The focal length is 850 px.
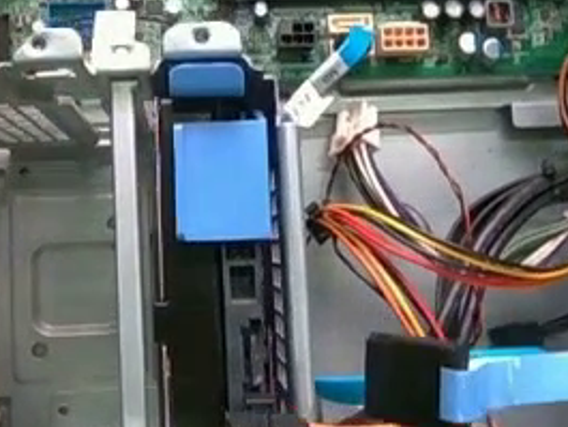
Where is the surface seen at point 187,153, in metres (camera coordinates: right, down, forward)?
(-0.022, -0.013, 0.187)

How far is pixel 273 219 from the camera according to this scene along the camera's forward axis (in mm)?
193

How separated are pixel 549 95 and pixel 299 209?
7.53 inches

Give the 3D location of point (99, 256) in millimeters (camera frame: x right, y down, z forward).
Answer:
(-74, 17, 337)

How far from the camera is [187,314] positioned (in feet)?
0.63

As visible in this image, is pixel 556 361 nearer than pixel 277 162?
Yes

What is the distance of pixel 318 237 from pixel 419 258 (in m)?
0.05

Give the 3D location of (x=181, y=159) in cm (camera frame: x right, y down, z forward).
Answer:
(-2.3, -1.2, 18.6)

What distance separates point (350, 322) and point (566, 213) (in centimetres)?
9.3

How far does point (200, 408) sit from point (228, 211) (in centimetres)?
4.4

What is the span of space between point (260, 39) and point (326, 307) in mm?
110

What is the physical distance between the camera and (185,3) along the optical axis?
0.33 m

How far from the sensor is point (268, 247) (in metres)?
0.19

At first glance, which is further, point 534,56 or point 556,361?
point 534,56

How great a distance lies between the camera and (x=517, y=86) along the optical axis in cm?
35.4

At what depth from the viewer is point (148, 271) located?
0.632ft

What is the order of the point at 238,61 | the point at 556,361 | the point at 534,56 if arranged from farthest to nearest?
the point at 534,56
the point at 238,61
the point at 556,361

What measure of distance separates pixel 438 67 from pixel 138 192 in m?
0.18

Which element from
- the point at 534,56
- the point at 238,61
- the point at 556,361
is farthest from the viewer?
the point at 534,56

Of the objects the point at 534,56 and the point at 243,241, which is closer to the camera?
the point at 243,241

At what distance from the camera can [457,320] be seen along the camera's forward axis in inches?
11.39

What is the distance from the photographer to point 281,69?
1.092ft

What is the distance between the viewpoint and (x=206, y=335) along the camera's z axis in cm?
19.2
